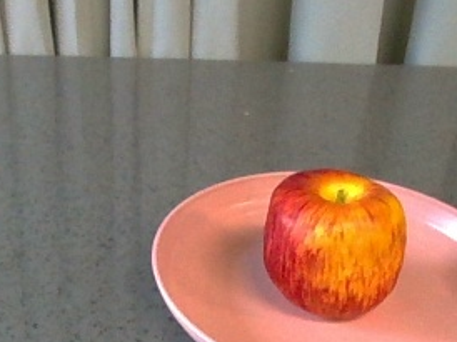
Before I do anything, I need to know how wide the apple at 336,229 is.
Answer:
Around 6.6 cm
